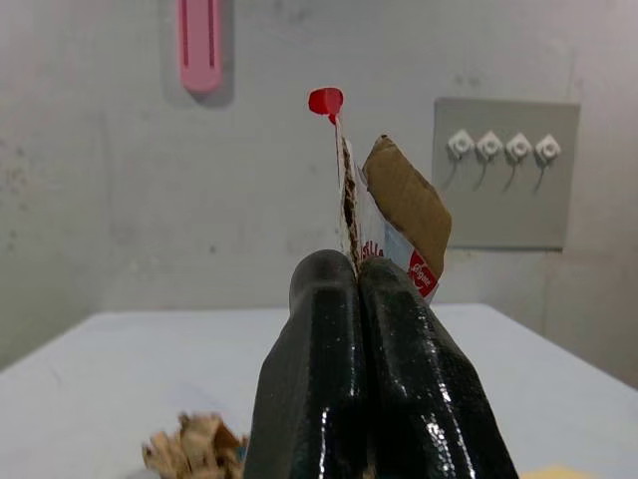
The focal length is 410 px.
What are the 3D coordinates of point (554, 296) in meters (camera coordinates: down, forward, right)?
(0.124, 0.866, 0.499)

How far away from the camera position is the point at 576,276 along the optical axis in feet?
2.841

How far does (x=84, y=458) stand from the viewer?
1.098ft

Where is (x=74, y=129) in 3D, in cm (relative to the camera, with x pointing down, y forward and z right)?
(-21.8, 79.8, -49.4)

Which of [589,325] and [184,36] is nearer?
[184,36]

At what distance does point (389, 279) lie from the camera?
0.078 meters

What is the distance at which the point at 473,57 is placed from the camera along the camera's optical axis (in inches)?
31.87

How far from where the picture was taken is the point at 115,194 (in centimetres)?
80.8

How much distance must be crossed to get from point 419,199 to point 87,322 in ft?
2.576

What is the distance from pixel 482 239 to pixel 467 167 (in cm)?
15.3

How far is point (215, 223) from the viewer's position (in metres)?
0.826

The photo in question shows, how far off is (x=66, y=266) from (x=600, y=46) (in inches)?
46.20

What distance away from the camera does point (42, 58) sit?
794mm

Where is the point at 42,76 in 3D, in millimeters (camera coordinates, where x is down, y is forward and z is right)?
(-322, 794, -554)

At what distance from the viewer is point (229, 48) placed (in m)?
0.762

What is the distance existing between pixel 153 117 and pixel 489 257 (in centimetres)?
73.9

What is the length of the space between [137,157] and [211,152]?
150 mm

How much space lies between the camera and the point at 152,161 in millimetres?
808

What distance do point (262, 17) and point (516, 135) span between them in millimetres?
553
